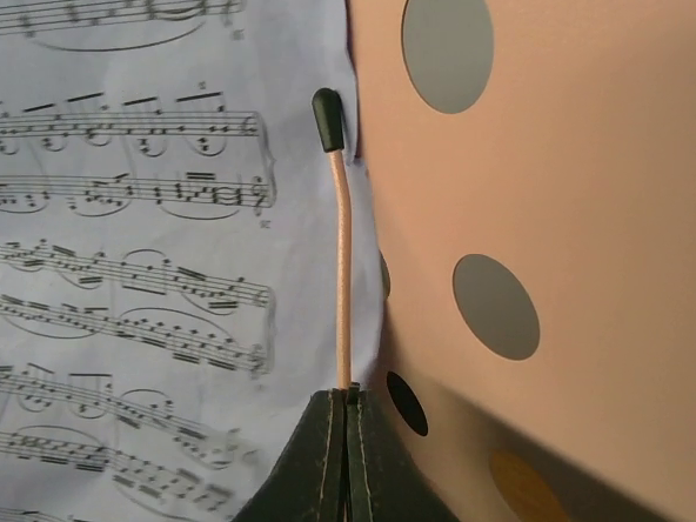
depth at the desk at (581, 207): 7.0 cm
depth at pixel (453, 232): 9.2 cm
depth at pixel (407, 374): 11.2 cm
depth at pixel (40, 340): 15.2 cm
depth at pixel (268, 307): 12.3 cm
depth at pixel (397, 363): 11.4 cm
